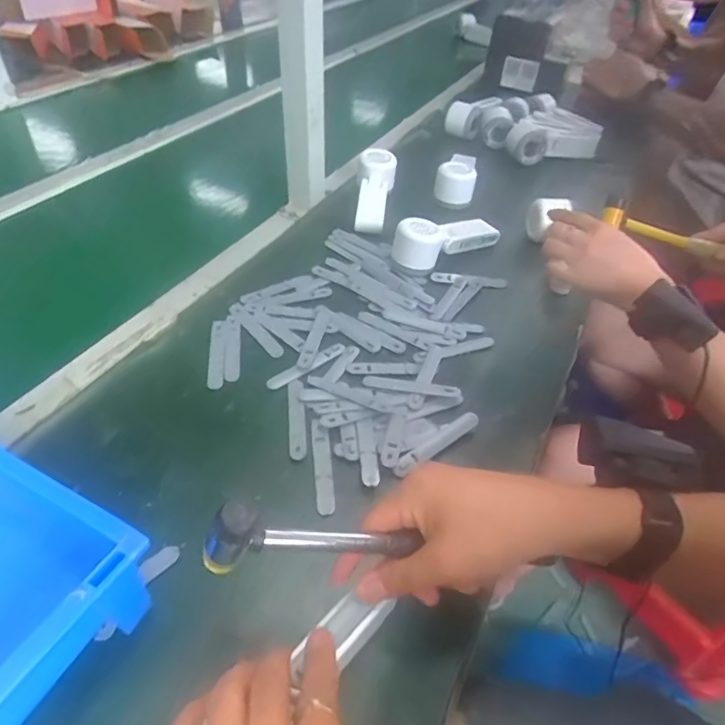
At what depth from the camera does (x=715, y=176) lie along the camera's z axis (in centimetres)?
112.9

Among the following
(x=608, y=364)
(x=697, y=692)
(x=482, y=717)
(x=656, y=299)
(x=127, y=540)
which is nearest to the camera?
(x=127, y=540)

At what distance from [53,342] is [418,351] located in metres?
0.86

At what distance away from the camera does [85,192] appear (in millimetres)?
1007

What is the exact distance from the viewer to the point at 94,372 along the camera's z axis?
0.51 meters

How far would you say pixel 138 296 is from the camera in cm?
111.2

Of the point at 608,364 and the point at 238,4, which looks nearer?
the point at 608,364

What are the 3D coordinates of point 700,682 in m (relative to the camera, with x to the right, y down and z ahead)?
(0.635, 0.602, 0.978)

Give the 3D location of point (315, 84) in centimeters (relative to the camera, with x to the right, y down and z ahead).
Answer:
(-6.1, -36.2, 67.8)

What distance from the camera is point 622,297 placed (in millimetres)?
546

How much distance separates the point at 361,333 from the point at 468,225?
25.7cm

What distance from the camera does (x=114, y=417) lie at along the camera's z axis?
0.47 m

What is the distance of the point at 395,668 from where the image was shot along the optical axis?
350 mm

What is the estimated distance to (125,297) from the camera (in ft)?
3.61

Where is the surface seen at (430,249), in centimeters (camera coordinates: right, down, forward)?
(8.3, -13.8, 63.8)

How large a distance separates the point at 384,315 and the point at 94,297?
0.75 metres

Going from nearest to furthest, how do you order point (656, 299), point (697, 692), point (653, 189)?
1. point (656, 299)
2. point (697, 692)
3. point (653, 189)

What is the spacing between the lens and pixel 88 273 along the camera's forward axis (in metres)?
1.06

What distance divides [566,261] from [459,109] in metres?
0.58

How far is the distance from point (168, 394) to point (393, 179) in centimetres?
51.0

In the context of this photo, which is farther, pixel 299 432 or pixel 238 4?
pixel 238 4

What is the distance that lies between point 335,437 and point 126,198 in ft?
2.70

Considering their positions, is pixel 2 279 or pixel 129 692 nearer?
pixel 129 692
